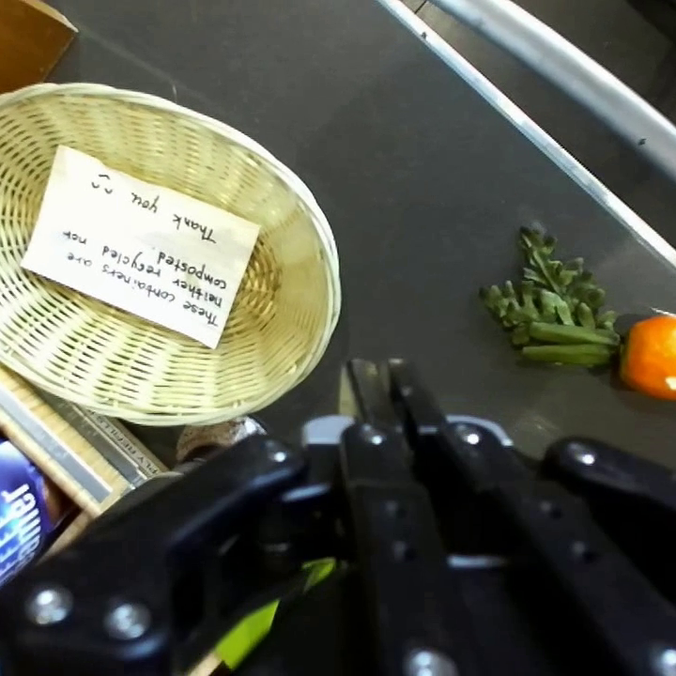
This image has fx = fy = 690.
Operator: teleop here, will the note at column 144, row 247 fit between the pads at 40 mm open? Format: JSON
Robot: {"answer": false}
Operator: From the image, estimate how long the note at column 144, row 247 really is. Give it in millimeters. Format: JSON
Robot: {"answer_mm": 127}
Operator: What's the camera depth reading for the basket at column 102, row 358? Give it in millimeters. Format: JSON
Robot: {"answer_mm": 403}
